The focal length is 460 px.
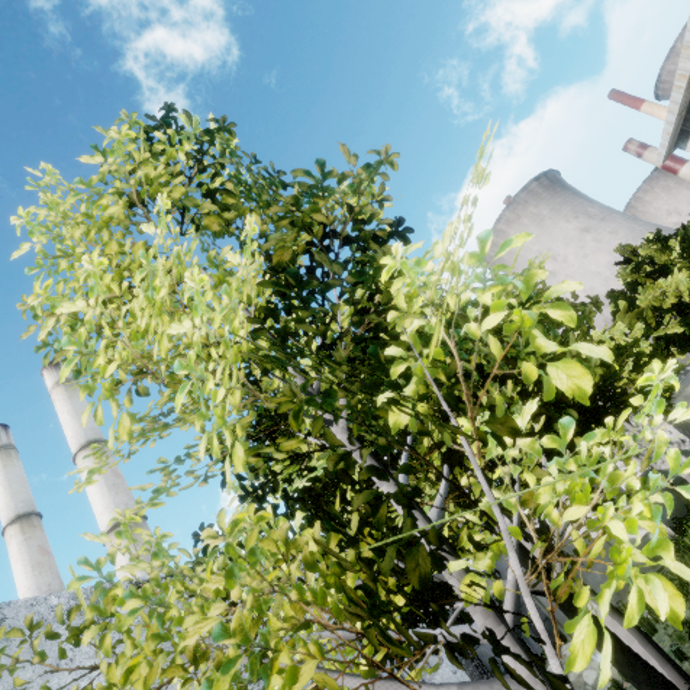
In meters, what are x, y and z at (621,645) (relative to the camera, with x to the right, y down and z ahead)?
(3.57, 3.86, 6.72)

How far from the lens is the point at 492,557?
10.6 feet

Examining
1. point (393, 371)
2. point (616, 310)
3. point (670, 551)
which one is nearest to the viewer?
point (670, 551)

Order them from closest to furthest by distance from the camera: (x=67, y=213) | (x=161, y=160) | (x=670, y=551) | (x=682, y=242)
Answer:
(x=670, y=551) → (x=67, y=213) → (x=161, y=160) → (x=682, y=242)

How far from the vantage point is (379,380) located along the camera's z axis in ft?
17.6

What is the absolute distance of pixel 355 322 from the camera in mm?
3600

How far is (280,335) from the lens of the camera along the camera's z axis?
371cm

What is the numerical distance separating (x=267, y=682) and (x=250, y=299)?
2.66 metres

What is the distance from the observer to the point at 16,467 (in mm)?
33942

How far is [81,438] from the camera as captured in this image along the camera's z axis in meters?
31.3

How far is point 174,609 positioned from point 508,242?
3.10 m

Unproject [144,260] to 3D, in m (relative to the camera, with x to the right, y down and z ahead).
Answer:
(-1.33, -0.57, 2.94)

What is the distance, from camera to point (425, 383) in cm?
476

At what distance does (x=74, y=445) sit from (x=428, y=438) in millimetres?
33419

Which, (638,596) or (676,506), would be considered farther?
(676,506)

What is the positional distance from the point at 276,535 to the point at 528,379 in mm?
2067

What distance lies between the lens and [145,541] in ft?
11.6

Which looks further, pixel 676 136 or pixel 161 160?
pixel 676 136

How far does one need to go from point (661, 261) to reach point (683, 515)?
11.4 metres

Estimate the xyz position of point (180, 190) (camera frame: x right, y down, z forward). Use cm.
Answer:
(-186, -175, 496)

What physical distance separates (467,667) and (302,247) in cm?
2474

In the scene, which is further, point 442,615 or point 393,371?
point 393,371

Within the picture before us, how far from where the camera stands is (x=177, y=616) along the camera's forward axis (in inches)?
125
